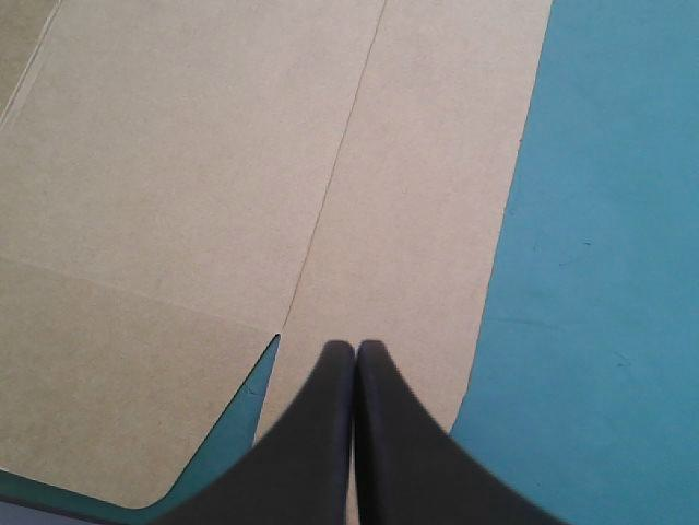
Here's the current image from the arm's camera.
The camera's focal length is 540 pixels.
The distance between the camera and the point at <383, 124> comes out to 31.3 cm.
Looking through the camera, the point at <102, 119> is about 31.5 cm away.
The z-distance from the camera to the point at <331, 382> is 9.7 cm.
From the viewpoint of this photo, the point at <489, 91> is 31.8 cm away.
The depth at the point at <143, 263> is 29.2 cm.
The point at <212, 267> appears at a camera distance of 29.2 cm.
